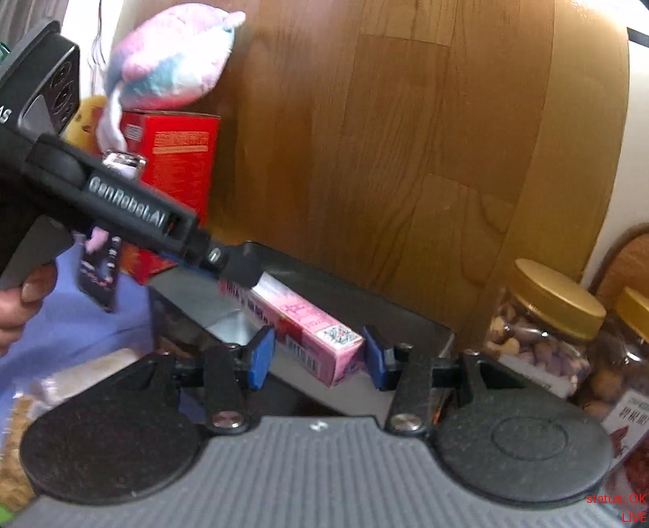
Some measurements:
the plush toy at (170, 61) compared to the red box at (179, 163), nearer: The plush toy
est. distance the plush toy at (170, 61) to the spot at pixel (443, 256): 32.9 cm
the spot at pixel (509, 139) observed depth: 19.8 cm
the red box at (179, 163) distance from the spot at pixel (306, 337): 26.3 cm
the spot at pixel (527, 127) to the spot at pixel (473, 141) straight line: 5.3 cm
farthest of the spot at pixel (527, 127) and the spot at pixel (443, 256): The spot at pixel (443, 256)
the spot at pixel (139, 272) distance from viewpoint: 30.0 cm
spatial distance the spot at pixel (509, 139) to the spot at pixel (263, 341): 23.9 cm
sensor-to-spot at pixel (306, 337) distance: 12.6 cm
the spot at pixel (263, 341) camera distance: 10.6 cm
